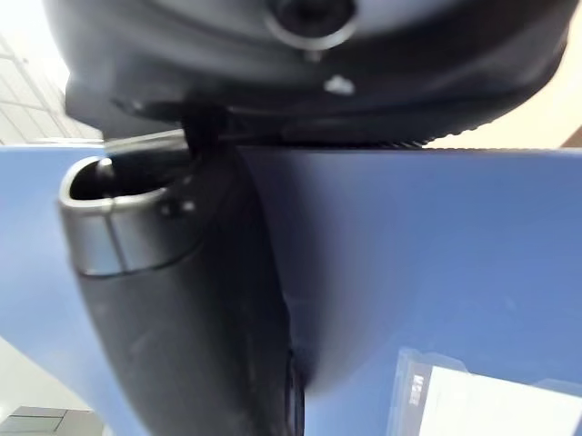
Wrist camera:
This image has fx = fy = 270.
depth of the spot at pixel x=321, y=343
94 millimeters
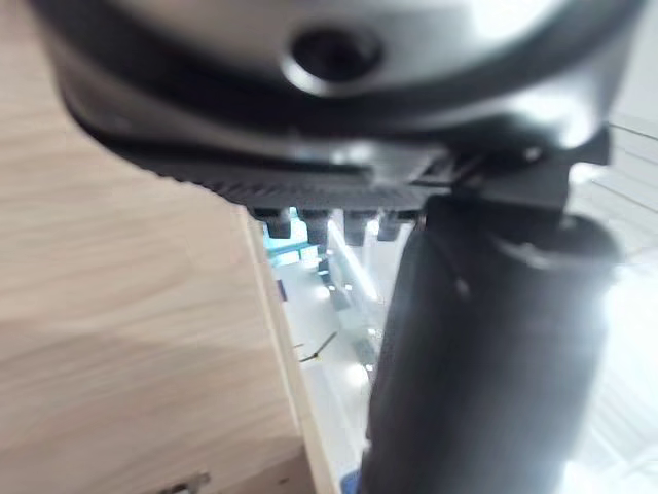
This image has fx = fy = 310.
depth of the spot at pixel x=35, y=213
140 millimeters
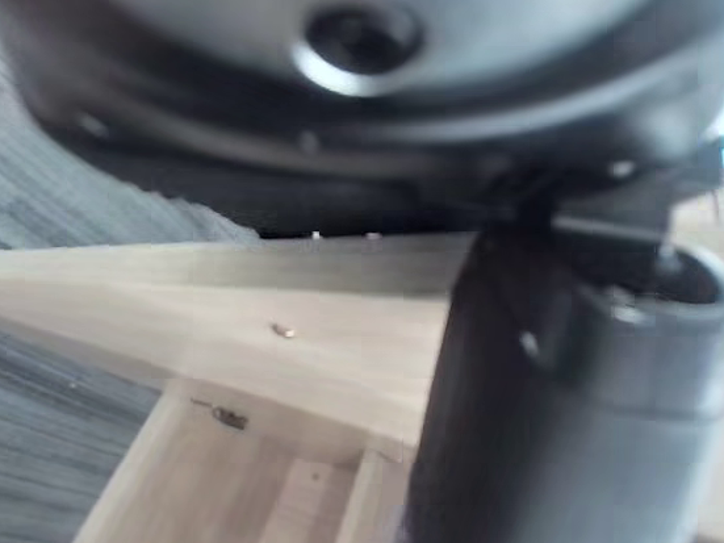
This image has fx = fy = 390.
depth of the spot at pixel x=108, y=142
74 millimeters
